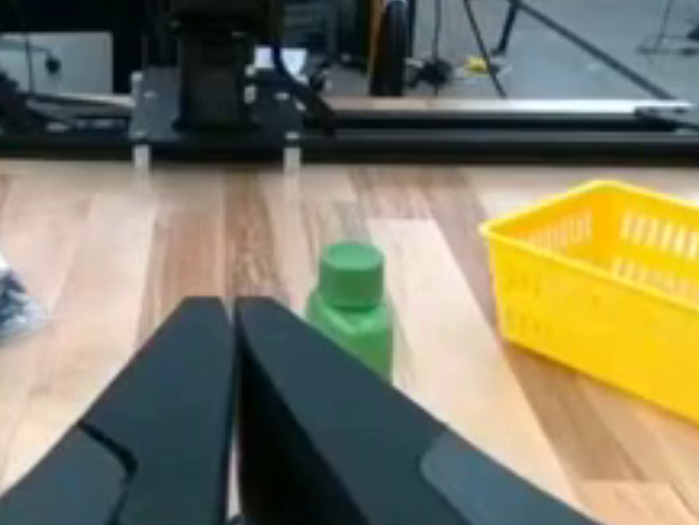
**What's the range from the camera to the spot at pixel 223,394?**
about 8.1 cm

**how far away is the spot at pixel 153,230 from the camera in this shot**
about 63.8 cm

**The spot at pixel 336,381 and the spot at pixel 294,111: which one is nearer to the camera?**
the spot at pixel 336,381

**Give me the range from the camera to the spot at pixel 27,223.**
about 63.5 cm

